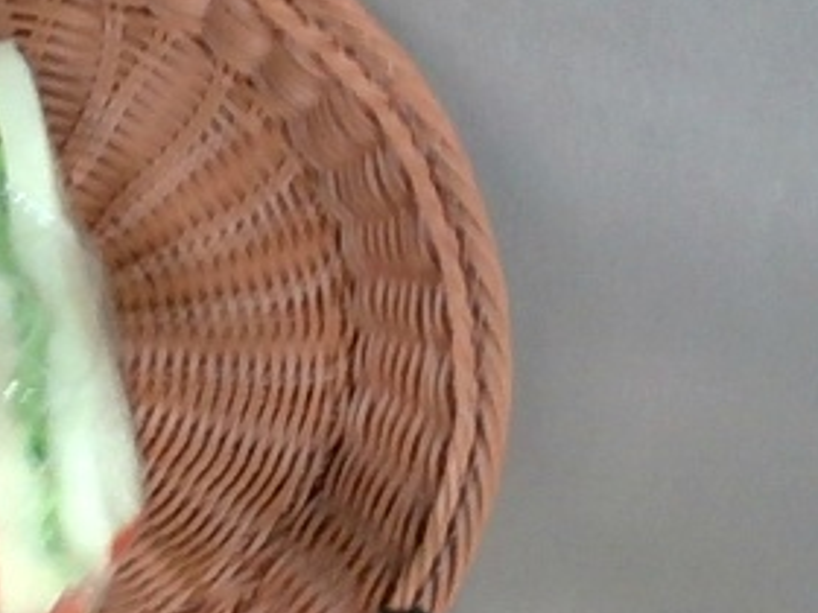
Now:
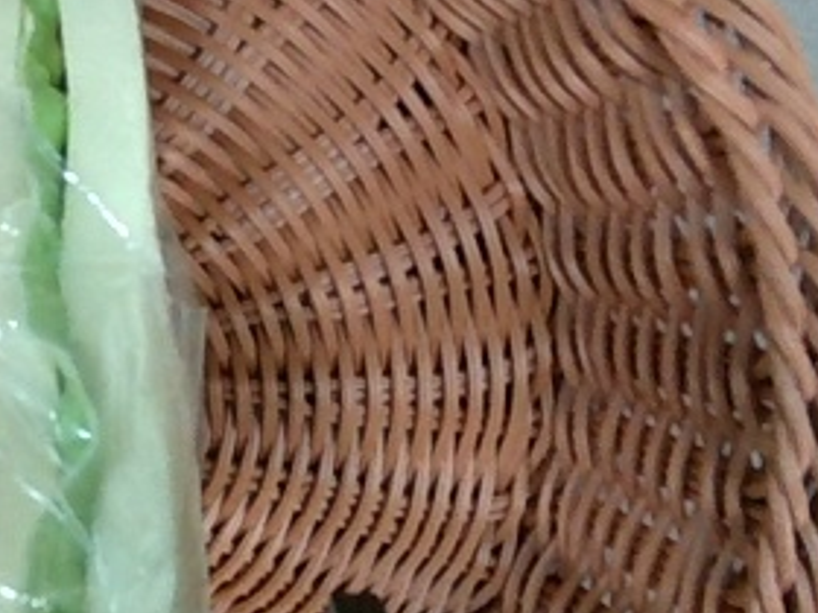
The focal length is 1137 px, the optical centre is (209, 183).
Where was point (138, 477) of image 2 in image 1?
[68, 344]
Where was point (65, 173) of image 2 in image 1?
[6, 187]
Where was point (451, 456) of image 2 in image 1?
[291, 342]
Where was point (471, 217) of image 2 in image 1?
[272, 185]
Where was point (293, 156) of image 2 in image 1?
[153, 163]
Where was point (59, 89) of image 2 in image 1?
out of view
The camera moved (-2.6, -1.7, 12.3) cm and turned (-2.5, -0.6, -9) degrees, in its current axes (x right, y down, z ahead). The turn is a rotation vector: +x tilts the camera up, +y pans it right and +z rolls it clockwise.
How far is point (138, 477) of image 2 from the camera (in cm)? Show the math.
Match in image 1: (68, 344)
Lens distortion: small
With the camera's turn undone = (68, 344) rotated by (2.5, 0.6, 9) degrees = (61, 271)
Parallax in y = 271 - 477 = -206 px
Pixels from centre = 271 - 183 = 88 px
Depth = (focal length · move down - pixels from centre · move ahead) / parallax = (1137 · (-1.7) - 88 · 12.3) / (-206) = (-1932.9 - 1082.4) / (-206) = -3015.3 / (-206) = 14.6 cm
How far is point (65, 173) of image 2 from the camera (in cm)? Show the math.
Match in image 1: (6, 187)
Lens distortion: small
With the camera's turn undone = (6, 187) rotated by (2.5, 0.6, 9) degrees = (24, 107)
Parallax in y = 107 - 173 = -66 px
Pixels from centre = 107 - 183 = -76 px
Depth = (focal length · move down - pixels from centre · move ahead) / parallax = (1137 · (-1.7) - (-76) · 12.3) / (-66) = (-1932.9 - (-934.8)) / (-66) = -998.1 / (-66) = 15.1 cm
